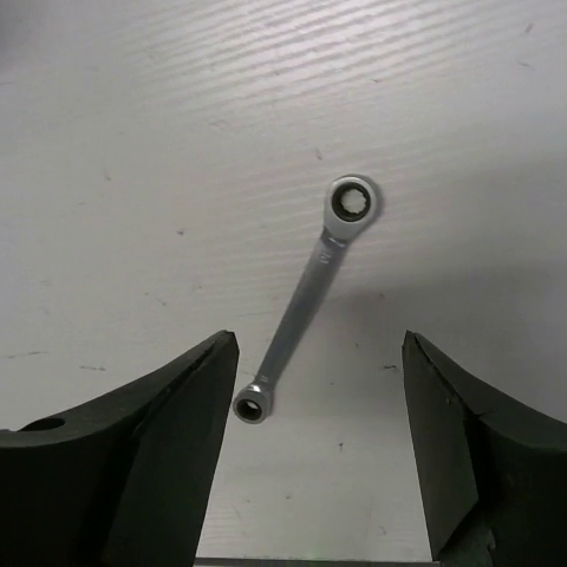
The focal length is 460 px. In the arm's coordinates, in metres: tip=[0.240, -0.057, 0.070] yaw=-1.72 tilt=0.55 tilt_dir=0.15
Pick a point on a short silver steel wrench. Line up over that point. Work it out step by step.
Short silver steel wrench: at (302, 301)
Spot straight below the gripper: (349, 279)
Offset right in the picture ~ -0.021 m
Offset up in the picture ~ -0.012 m
Picture right, in the arm's axes = (cos(yaw), sin(yaw)) = (cos(-1.72), sin(-1.72)) = (-0.149, -0.989)
Picture up, in the arm's axes = (-sin(yaw), cos(yaw)) = (0.989, -0.149)
Move = offset right * picture right + offset up * picture up = -0.021 * (-0.149, -0.989) + (-0.012) * (0.989, -0.149) = (-0.009, 0.023) m
Target = tip + move = (0.240, -0.057) + (-0.009, 0.023) = (0.231, -0.034) m
Length of the move = sqrt((-0.009)**2 + 0.023**2) = 0.025 m
Lined up to begin with (within 0.02 m)? 0.025 >= 0.02, so no
